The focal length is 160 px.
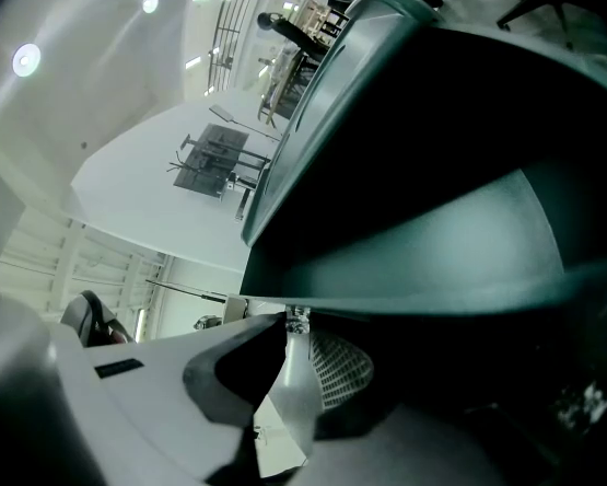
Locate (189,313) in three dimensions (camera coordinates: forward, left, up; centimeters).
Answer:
(322.5, 260.7, -166.5)

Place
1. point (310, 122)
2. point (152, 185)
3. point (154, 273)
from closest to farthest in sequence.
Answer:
point (310, 122) → point (152, 185) → point (154, 273)

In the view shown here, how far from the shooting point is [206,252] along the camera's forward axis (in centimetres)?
108.7

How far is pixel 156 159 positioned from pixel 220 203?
3.918ft

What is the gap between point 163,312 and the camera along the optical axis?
3.060m

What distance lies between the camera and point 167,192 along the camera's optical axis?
1.662m

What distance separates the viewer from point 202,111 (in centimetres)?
211.9

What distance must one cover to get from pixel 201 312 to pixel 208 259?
3144mm

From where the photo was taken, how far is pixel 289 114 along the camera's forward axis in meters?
2.308

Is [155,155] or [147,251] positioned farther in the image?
[147,251]

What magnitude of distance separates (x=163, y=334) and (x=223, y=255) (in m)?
3.842

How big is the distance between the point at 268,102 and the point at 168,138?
1666 millimetres

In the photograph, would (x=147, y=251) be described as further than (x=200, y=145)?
Yes

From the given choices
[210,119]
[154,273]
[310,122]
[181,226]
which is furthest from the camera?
[154,273]

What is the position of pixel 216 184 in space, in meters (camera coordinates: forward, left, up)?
(1.841, 1.096, 0.725)

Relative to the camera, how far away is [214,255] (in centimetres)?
110.9

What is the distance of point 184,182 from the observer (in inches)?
67.00

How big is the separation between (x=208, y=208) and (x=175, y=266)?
2.566m

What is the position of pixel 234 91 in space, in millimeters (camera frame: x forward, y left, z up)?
(2661, 1521, 3345)

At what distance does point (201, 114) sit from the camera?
209.3 centimetres

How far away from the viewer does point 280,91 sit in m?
0.923

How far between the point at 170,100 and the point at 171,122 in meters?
4.113

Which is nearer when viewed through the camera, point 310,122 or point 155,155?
point 310,122
